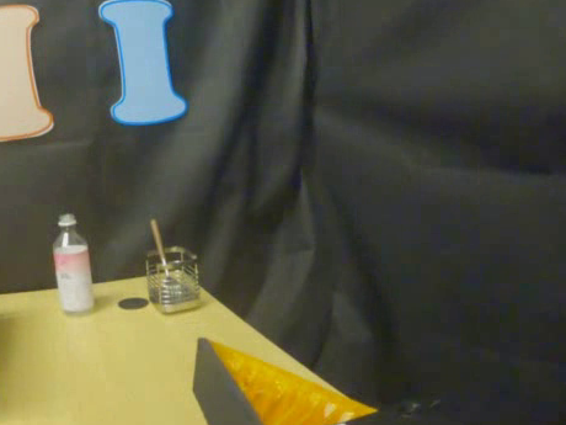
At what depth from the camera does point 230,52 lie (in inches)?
30.66

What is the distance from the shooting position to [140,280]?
0.758 m

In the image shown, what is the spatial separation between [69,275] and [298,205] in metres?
0.555

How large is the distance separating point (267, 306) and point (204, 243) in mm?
262

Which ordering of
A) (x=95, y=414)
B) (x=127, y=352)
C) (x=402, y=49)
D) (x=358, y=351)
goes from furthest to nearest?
(x=358, y=351) > (x=402, y=49) > (x=127, y=352) > (x=95, y=414)

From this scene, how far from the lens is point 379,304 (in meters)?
0.891

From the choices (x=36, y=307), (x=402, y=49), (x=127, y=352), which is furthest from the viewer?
(x=402, y=49)

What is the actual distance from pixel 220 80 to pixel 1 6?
1.587 ft

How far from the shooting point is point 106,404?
0.360 m

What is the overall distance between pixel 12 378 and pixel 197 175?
54.7 centimetres

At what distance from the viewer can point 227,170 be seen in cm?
82.9

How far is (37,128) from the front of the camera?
0.604 metres

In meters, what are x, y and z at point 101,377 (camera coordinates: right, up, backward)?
(-0.196, -0.234, -0.410)

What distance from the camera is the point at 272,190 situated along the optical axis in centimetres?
88.8

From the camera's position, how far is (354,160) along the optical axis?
854mm

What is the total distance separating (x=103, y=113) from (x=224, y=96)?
0.828ft

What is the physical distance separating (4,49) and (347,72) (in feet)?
2.330

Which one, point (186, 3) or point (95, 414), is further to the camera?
point (186, 3)

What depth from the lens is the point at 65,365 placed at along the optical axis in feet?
1.386

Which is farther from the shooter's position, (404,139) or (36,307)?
(404,139)

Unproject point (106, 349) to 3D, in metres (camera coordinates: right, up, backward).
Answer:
(-0.225, -0.221, -0.482)

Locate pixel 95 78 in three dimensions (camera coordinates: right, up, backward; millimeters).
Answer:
(-338, 294, -650)
